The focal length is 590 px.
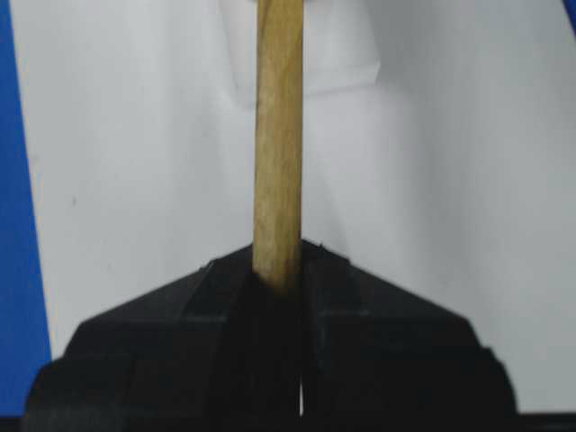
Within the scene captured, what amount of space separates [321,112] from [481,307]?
0.098m

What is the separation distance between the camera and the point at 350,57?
23.4 centimetres

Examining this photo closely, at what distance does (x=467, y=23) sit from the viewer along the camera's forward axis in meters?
0.238

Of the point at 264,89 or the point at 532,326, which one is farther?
the point at 532,326

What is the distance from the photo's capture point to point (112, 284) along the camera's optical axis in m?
0.220

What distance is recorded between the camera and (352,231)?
22.4 centimetres

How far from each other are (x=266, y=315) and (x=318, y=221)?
102 mm

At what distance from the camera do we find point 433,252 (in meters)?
0.223

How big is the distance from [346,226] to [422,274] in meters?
0.034

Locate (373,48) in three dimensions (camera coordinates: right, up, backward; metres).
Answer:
(0.035, 0.070, -0.232)

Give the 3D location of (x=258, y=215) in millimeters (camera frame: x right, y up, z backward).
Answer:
(-6, 2, -131)

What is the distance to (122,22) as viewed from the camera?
24.1 centimetres

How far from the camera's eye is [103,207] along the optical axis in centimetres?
22.7

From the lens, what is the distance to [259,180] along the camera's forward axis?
131 mm

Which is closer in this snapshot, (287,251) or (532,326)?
(287,251)

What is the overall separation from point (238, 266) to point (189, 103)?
0.430 feet

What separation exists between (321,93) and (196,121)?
0.052 metres

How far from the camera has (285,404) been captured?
125 mm

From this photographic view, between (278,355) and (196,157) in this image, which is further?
(196,157)

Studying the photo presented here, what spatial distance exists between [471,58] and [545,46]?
3.1 cm

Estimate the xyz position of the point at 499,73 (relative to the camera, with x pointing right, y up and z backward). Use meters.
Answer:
(0.086, 0.060, -0.233)
